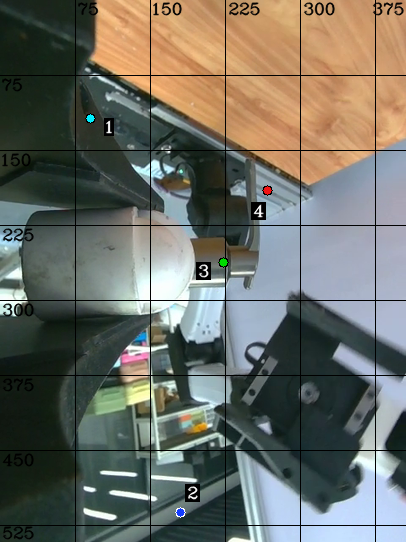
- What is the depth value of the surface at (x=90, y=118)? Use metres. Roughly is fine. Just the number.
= 0.07
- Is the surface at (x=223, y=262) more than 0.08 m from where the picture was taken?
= yes
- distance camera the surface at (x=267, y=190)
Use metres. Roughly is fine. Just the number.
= 0.73
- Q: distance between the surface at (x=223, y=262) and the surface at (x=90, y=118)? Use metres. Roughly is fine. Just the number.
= 0.07
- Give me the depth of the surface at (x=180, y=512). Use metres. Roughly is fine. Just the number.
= 4.24
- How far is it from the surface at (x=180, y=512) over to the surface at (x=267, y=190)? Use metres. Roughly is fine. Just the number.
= 4.59
